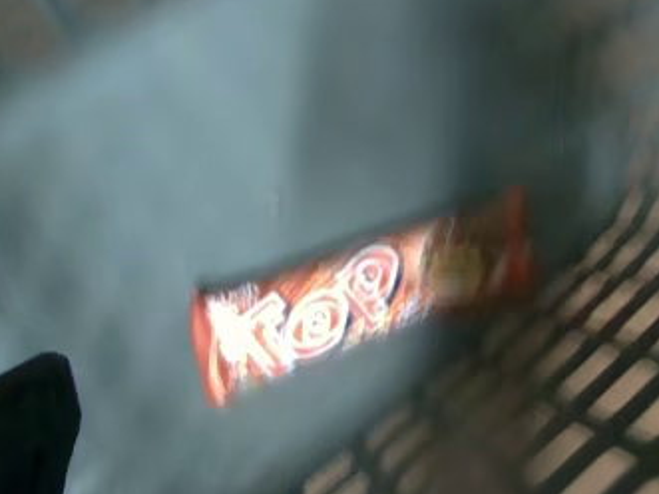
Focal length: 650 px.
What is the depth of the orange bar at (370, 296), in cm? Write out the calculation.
True size ≈ 17.5 cm
Opposite edges: (196, 352), (528, 247)
Apparent size = √((528 − 196)² + (352 − 247)²) = 348 px
Distance from the camera = focal length × true size / apparent size = 650 × 17.5 / 348 = 32.7 cm
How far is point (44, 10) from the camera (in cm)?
26.0
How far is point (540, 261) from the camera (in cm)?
34.8
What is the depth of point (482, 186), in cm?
35.2
